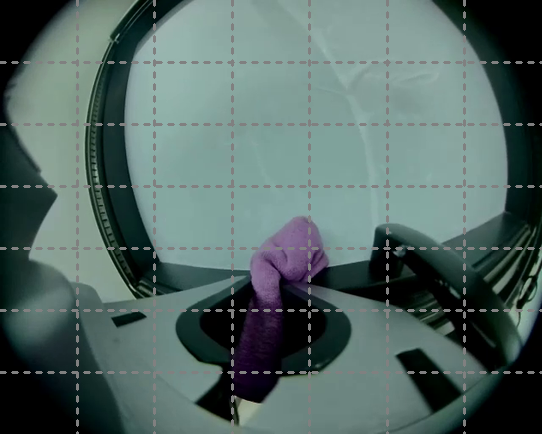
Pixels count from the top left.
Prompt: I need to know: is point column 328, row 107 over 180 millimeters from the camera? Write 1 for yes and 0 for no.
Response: 0

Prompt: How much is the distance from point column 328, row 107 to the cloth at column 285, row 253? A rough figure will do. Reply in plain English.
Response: Roughly 131 millimeters.

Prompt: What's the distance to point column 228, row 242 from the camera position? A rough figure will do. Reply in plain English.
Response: Roughly 159 millimeters from the viewpoint.

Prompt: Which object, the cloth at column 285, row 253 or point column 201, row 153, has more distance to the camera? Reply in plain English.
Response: Point column 201, row 153 is the farther one.

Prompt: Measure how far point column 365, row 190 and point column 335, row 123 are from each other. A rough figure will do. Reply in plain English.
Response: They're about 64 millimeters apart.

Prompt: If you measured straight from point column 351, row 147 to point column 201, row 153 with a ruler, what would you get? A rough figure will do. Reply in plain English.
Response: ~156 millimeters

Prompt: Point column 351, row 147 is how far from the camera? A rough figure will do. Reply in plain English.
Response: The depth is 92 millimeters.

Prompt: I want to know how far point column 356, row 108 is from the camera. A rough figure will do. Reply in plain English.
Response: 79 millimeters.

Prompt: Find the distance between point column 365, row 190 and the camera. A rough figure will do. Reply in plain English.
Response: 99 millimeters or so.

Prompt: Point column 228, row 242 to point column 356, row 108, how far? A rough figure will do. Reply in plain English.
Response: They're about 197 millimeters apart.

